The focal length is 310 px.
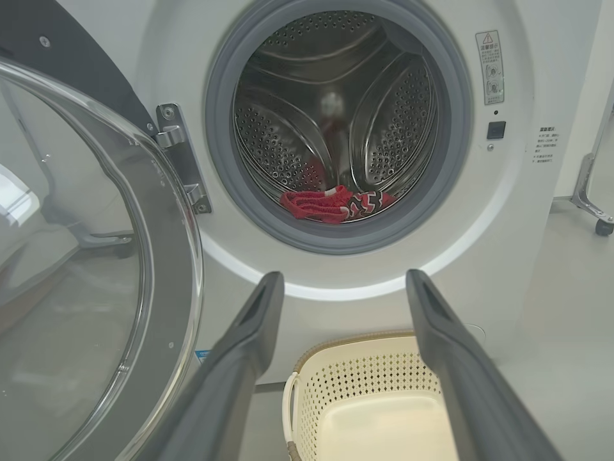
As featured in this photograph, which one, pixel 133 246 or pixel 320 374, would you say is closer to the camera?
pixel 133 246

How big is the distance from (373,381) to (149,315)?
0.392 meters

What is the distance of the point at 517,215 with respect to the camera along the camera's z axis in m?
0.389

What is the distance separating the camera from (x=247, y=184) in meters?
0.406

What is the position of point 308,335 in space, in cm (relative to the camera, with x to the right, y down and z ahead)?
(0.3, 17.2, 50.1)

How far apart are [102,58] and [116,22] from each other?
0.064 metres

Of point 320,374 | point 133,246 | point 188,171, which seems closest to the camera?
point 133,246

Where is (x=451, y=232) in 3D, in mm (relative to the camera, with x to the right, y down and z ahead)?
(205, 3, 422)

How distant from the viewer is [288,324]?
0.487 metres

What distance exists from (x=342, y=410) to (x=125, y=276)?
0.422m

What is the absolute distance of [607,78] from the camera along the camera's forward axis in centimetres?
79.2

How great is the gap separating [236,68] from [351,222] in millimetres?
249

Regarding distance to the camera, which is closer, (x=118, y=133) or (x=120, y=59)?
(x=118, y=133)

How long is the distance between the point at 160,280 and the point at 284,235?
179 mm

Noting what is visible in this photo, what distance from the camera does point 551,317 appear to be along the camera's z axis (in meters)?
0.620

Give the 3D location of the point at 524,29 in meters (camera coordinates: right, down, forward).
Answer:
(0.217, -0.203, 0.289)

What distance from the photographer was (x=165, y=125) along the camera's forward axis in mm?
363

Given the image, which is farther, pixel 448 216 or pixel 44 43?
pixel 448 216

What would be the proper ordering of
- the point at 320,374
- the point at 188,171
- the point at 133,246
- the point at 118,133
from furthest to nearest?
the point at 320,374, the point at 188,171, the point at 133,246, the point at 118,133

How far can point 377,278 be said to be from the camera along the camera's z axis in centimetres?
46.2

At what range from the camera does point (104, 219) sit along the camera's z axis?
0.853 feet

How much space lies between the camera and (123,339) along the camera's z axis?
275 millimetres

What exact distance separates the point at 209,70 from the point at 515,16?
0.316 metres
